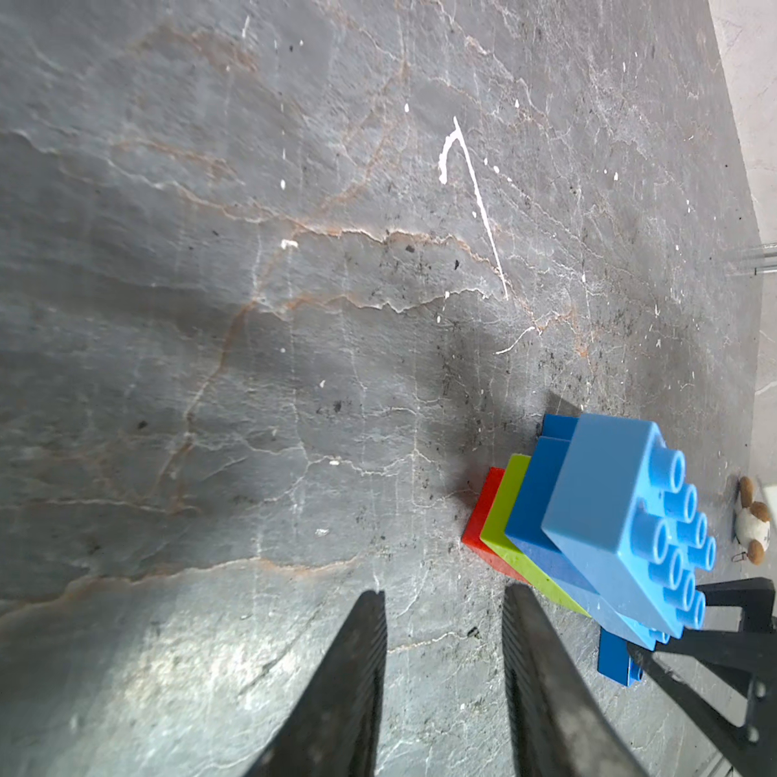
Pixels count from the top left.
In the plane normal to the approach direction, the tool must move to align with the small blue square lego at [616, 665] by 10.5 cm to the right and 18.0 cm down.
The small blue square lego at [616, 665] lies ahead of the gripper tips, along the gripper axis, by 9.8 cm.
